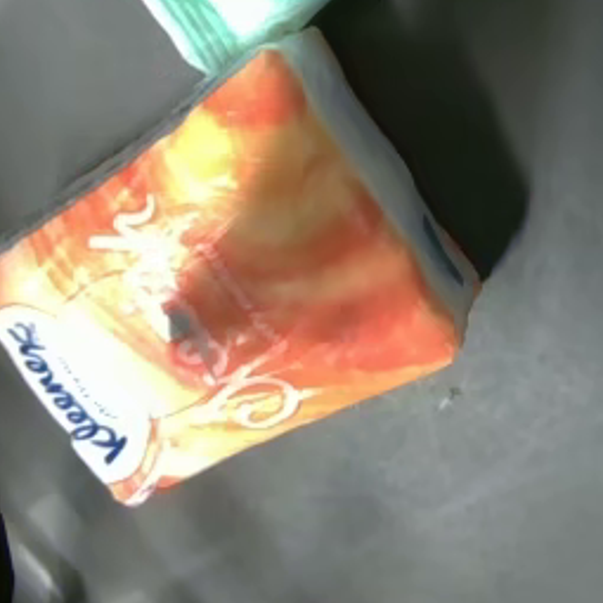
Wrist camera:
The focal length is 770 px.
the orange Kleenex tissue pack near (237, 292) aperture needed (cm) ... 4.8
